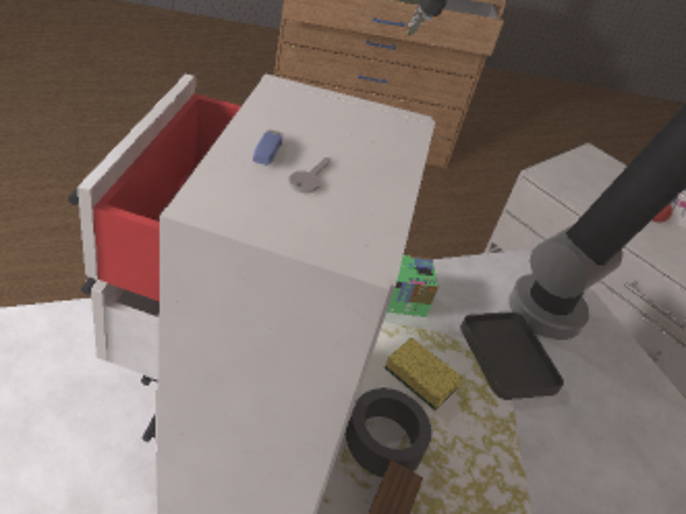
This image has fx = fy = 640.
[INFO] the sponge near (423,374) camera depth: 1.01 m
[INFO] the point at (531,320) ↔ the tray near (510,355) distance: 0.08 m
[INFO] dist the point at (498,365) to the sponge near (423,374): 0.15 m
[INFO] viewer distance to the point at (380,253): 0.48 m
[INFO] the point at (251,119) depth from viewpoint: 0.58 m
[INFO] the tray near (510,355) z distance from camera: 1.11 m
